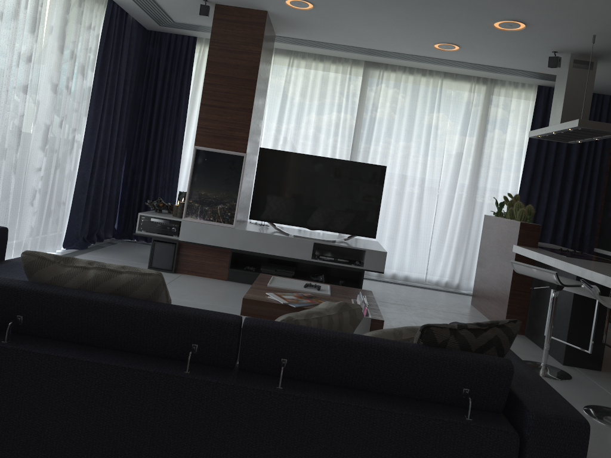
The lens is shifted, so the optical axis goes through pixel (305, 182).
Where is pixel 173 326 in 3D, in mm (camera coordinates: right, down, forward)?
(-397, 436, 1591)

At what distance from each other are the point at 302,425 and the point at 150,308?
0.56 meters

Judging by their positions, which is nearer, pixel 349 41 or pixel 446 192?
pixel 349 41

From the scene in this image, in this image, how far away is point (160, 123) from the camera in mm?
6341

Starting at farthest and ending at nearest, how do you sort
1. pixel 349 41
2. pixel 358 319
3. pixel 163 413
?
1. pixel 349 41
2. pixel 358 319
3. pixel 163 413

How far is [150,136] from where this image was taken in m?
6.45

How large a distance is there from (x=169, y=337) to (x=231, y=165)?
11.1 ft

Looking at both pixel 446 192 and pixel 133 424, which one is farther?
pixel 446 192

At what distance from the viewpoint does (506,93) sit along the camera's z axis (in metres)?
6.28

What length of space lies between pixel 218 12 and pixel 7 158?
222cm

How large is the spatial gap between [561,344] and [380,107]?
3397 mm

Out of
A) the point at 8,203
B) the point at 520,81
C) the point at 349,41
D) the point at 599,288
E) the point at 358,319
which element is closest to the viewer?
the point at 358,319

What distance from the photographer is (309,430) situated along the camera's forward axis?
150cm

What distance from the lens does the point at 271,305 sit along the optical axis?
116 inches

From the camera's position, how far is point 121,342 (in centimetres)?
162

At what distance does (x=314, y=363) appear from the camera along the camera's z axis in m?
1.59

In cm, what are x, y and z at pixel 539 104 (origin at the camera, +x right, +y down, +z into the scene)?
(276, -92, 623)

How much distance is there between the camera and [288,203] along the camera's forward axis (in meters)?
5.06

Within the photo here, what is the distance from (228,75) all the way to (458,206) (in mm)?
3162

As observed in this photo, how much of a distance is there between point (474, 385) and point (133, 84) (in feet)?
18.4

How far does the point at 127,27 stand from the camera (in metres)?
5.86

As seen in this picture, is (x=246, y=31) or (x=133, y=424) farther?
(x=246, y=31)

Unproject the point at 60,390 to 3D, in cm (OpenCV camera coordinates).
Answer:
(-71, 61, 153)
